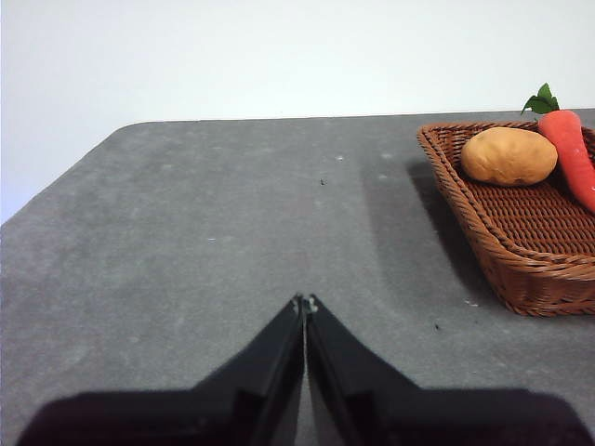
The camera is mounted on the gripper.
**Question:** Estimate the yellow-orange oval fruit's real width, not how big it looks in the image. Report lengths in millimeters. A rough figure will do. Just the number.
**Answer:** 59

**Question:** Say how far the basket at pixel (530,234) is from the yellow-orange oval fruit at pixel (503,155). Report lengths in millimeters. A rough figure will do. Just the number.
**Answer:** 95

